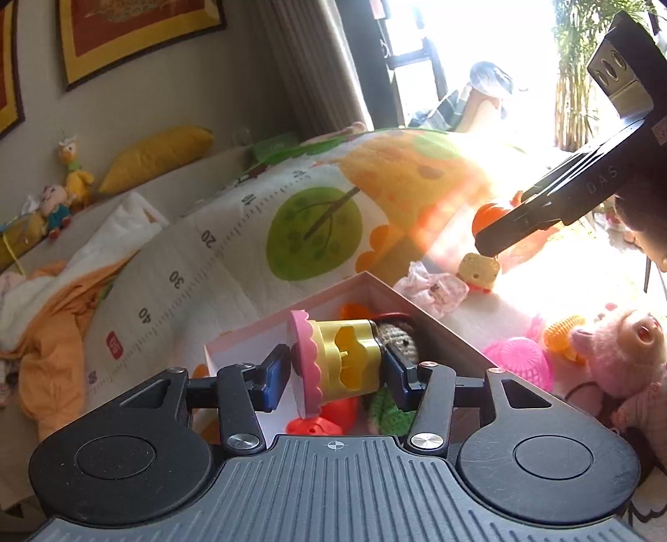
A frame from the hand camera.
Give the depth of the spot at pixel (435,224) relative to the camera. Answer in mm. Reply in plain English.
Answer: From the viewpoint of this photo, the spot at pixel (435,224) is 425 mm away.
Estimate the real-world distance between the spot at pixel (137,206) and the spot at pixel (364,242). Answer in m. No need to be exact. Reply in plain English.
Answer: Taking depth into account, the spot at pixel (137,206) and the spot at pixel (364,242) are 0.76 m apart.
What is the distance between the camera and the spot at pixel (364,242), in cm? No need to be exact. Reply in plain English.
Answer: Along the camera's viewing axis, the spot at pixel (364,242) is 44 cm out.
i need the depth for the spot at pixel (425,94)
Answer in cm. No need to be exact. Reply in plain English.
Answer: From where the picture was taken, the spot at pixel (425,94) is about 252 cm away.
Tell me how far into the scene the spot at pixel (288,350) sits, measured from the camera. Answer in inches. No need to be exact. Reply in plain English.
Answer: From the viewpoint of this photo, the spot at pixel (288,350) is 5 in away.
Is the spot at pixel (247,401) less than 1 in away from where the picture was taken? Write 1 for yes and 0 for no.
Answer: 0
